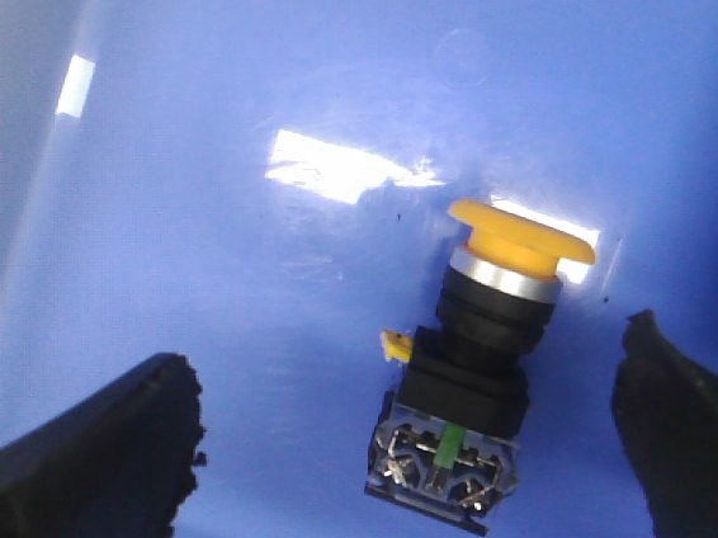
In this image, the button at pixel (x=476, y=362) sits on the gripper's right.
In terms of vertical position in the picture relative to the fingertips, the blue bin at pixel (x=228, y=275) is further up.
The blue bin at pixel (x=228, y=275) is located 9.0 cm from the end effector's fingertips.
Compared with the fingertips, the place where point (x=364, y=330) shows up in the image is higher.
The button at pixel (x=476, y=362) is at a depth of 16.5 cm.
